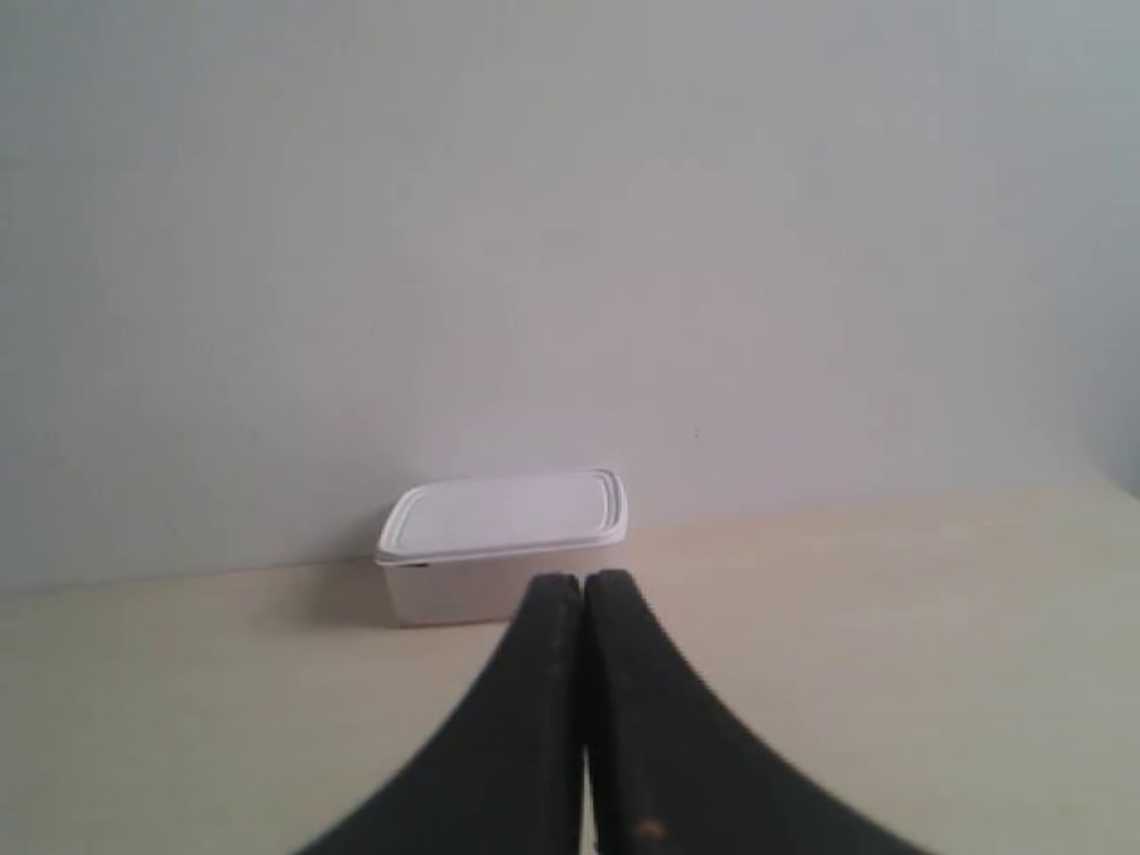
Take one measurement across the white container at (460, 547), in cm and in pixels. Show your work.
Physical size ≈ 18.2 cm
Edges: (374, 558), (625, 537)
Size in pixels = sqrt((625 - 374)^2 + (558 - 537)^2) = 252 px
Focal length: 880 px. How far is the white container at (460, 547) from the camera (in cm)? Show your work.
Distance from the camera = focal length * physical size / size in pixels = 880 * 18.2 / 252 = 63.6 cm
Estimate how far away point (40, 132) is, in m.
0.656
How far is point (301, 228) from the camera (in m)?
0.680
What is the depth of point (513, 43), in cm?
63.3
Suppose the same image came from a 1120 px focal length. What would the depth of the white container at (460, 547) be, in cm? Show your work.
Distance from the camera = focal length * physical size / size in pixels = 1120 * 18.2 / 252 = 80.9 cm
